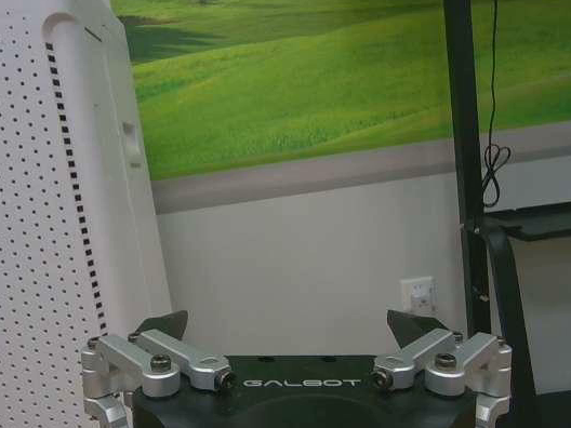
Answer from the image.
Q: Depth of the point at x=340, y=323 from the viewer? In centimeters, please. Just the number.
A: 110.4
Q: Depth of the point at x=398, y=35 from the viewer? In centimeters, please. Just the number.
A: 102.0
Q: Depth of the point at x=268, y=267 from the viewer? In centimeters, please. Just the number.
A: 107.6
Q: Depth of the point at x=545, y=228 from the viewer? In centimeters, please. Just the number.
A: 83.4
